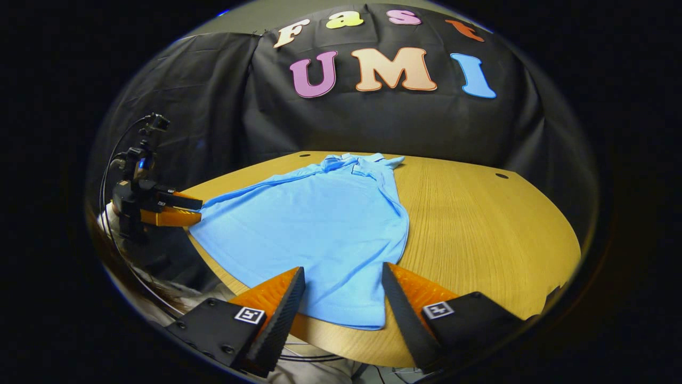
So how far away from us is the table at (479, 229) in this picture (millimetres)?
181 mm
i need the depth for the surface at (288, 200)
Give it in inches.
12.3 in
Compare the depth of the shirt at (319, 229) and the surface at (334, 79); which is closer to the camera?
The shirt at (319, 229)
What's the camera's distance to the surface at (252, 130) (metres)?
0.895 m
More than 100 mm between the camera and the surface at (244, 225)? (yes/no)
Yes
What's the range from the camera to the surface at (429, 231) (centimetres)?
19.8 cm
